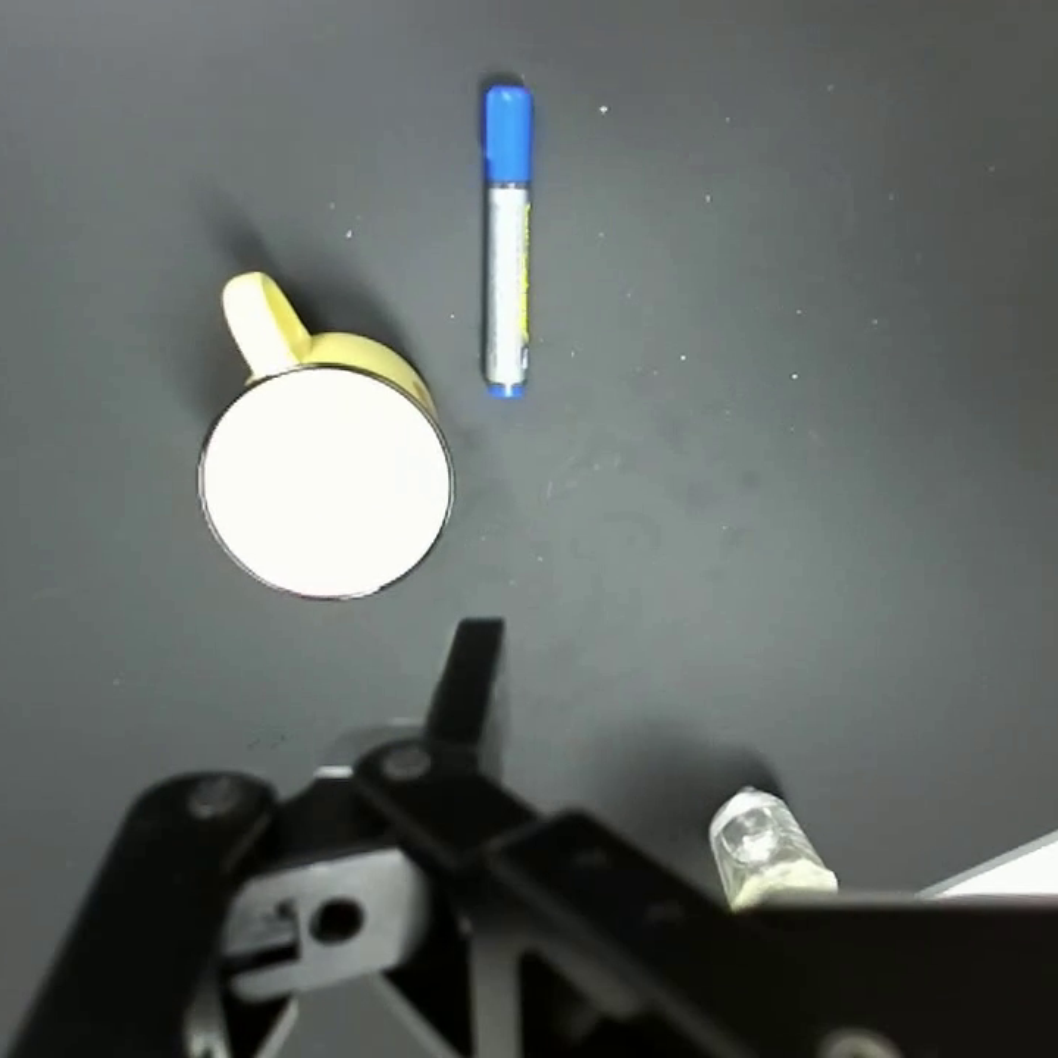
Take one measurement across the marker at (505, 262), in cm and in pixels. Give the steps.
True span: about 12.9 cm
Endpoints: (503, 397), (509, 86)
Span in pixels = sqrt((509 - 503)^2 + (397 - 86)^2) = 311 px
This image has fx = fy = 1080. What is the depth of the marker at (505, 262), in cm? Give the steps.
Distance = focal length * true span / span in pixels = 1080 * 12.9 / 311 = 44.8 cm
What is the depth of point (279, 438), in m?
0.40
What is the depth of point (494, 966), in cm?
9.7
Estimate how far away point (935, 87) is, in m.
0.48
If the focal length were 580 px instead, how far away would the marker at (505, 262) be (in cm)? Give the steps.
Distance = focal length * true span / span in pixels = 580 * 12.9 / 311 = 24.1 cm
